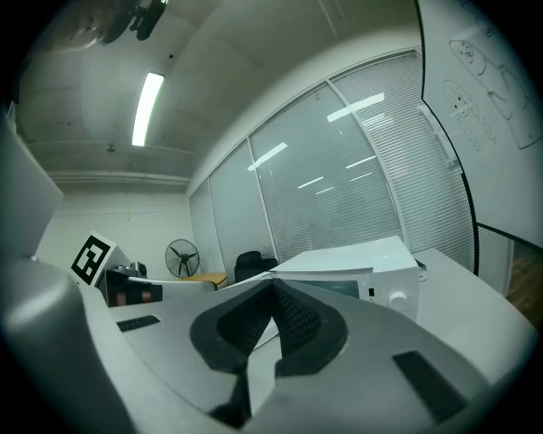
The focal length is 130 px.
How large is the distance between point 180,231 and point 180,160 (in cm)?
161.5

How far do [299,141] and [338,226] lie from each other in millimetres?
850

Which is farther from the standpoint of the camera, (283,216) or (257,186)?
(257,186)

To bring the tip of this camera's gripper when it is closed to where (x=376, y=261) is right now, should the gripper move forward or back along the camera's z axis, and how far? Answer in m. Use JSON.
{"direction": "forward", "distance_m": 0.146}

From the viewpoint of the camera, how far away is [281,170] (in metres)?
1.24

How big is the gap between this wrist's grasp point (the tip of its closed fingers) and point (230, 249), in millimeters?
1837

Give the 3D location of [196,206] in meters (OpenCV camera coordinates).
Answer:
(-1.615, -0.189, 2.509)

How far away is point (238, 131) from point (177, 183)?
2048mm

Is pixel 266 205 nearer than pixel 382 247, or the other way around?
pixel 382 247

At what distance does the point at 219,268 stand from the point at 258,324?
7.466 feet

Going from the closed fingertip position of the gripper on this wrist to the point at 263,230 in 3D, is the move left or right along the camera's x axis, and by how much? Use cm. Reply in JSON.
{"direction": "left", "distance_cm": 8.6}

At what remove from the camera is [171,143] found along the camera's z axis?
2.06m

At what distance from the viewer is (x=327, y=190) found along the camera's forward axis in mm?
976

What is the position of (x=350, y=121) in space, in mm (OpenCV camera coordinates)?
(645, -767, 811)

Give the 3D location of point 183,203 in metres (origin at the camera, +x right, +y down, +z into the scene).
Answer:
(-2.112, -0.293, 2.711)

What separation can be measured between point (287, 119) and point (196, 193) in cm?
229.9

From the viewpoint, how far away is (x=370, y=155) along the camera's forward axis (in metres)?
0.76

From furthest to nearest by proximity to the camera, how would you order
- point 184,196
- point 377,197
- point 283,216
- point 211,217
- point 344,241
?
point 184,196
point 211,217
point 283,216
point 344,241
point 377,197

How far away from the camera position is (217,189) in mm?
1961

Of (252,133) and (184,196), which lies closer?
(252,133)

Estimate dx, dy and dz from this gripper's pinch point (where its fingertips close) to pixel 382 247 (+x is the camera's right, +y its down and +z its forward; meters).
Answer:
(0.363, 0.053, 0.225)

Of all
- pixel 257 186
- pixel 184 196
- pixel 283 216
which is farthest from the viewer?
pixel 184 196

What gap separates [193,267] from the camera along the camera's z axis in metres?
2.07

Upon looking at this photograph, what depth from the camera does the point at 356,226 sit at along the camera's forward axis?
2.784 feet

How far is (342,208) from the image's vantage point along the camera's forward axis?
91.0 cm

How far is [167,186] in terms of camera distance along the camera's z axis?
251.6cm

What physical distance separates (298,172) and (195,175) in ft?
7.76
